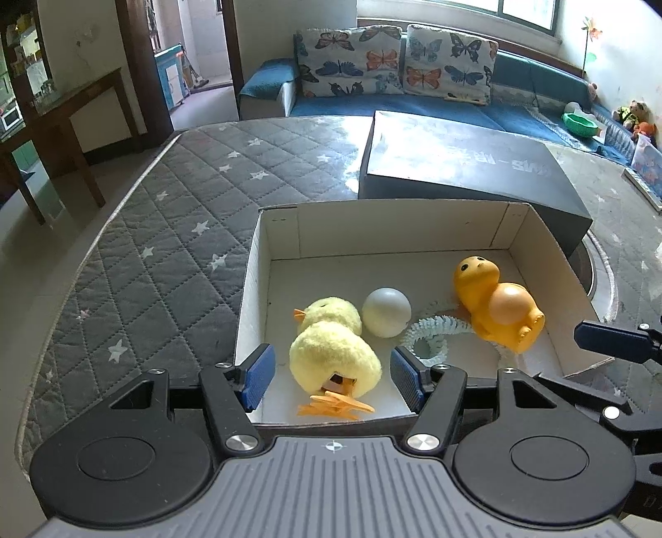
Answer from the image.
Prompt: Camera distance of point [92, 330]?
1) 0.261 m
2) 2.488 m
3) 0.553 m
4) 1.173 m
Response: 1

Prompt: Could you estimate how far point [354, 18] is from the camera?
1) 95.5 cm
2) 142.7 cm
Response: 2

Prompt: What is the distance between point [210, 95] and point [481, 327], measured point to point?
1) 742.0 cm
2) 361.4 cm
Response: 2

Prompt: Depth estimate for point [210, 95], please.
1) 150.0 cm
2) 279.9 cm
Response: 2

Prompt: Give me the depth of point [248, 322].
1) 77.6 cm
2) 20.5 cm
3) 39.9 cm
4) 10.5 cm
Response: 2

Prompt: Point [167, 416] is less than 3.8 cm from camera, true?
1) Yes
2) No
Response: 2

